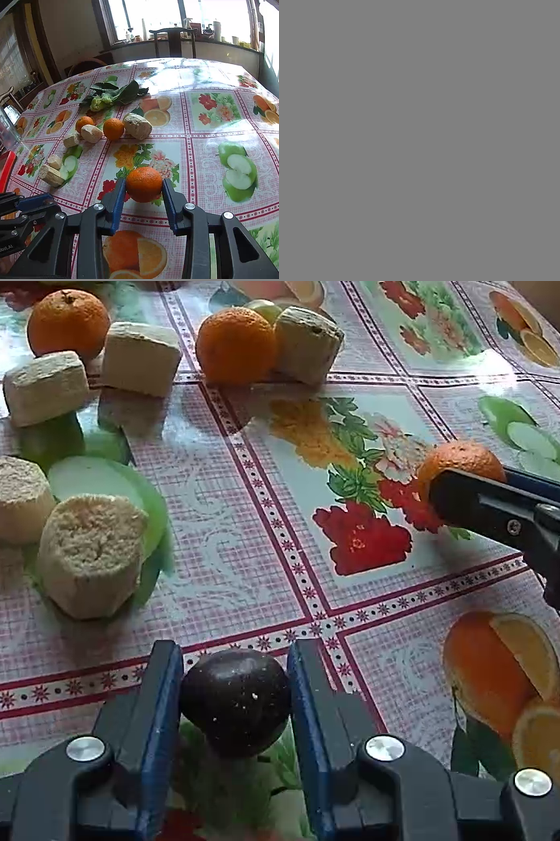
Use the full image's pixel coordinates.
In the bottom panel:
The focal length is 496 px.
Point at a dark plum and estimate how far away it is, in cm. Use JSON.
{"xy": [237, 700], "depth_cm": 10.9}
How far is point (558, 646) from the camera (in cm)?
17.7
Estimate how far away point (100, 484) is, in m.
0.165
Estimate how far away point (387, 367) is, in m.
0.264
